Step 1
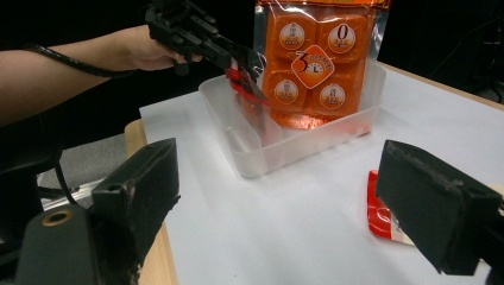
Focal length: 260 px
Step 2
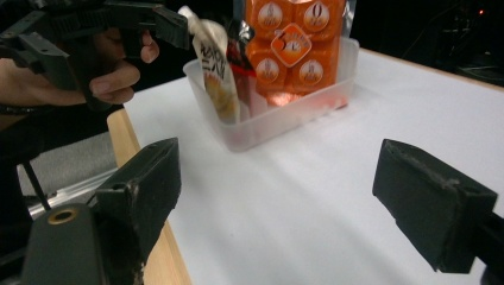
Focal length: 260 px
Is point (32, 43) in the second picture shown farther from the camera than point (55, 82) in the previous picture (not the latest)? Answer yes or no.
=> No.
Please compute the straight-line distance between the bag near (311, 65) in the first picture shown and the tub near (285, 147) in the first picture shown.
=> Around 13.5 centimeters.
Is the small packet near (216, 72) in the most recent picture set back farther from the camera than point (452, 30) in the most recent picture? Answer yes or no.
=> No.
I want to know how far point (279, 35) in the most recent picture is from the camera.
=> Around 39.2 centimeters.
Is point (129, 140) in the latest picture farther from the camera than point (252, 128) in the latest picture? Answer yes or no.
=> Yes.
